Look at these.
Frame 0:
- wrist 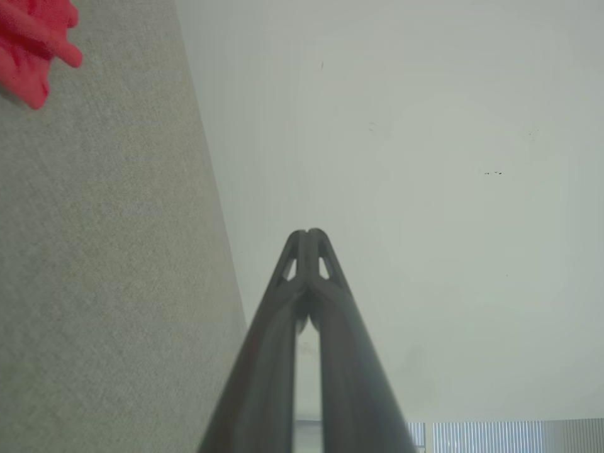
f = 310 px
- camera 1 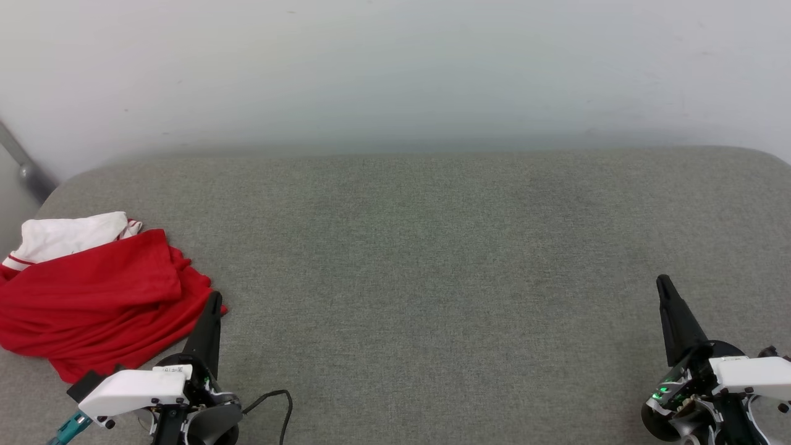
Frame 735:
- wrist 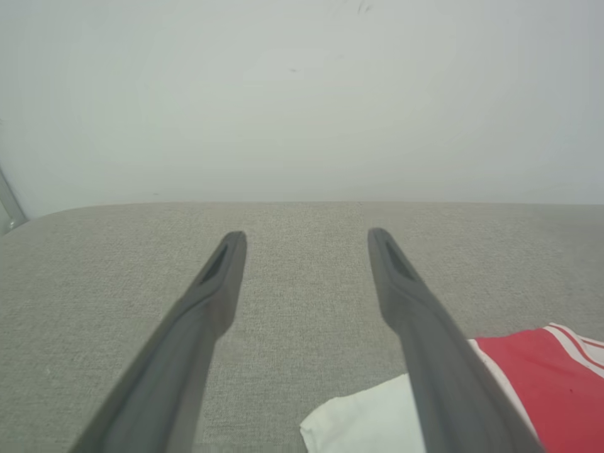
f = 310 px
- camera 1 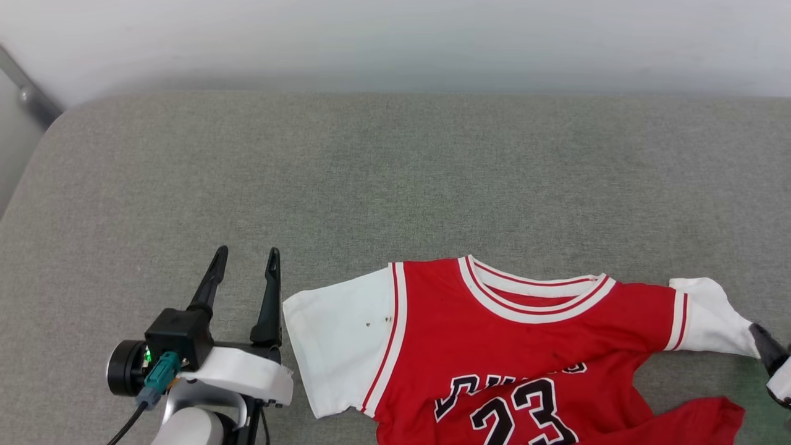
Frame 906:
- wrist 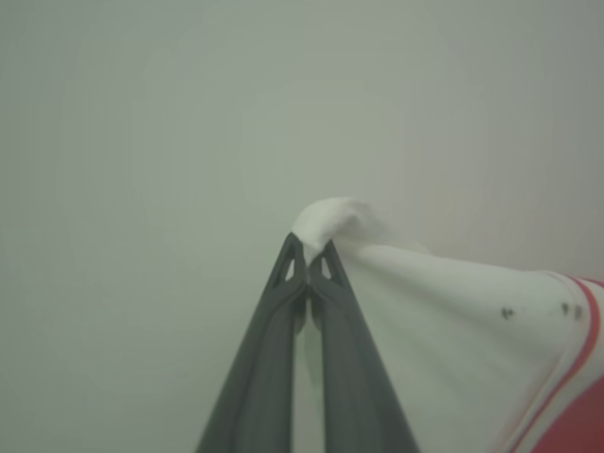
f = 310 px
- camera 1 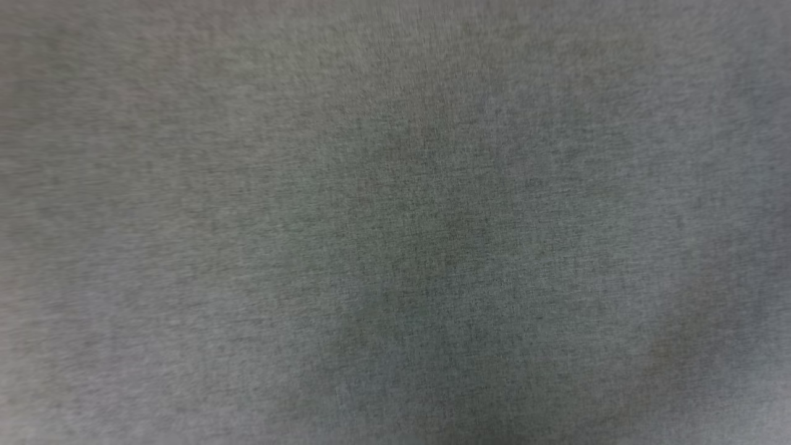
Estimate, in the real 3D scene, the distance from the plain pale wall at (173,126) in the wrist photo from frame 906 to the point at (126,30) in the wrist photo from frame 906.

9.2 cm

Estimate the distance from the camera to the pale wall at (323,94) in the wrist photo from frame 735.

Maybe 51.0 cm.

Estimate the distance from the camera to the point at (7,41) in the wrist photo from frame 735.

46.6 cm, roughly.

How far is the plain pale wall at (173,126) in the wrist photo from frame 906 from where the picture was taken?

Maybe 30.4 cm.

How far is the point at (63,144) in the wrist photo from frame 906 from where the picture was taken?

Looks like 29.6 cm.

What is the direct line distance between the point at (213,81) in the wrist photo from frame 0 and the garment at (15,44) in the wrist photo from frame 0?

Roughly 43.3 cm.

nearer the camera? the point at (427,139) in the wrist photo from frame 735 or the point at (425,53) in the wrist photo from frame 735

Closer: the point at (425,53) in the wrist photo from frame 735

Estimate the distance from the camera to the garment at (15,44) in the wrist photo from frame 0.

Roughly 12.5 cm.

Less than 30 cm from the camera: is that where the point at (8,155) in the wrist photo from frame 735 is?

No.

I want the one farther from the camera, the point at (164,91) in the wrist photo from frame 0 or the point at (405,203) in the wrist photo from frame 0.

I think the point at (405,203) in the wrist photo from frame 0.

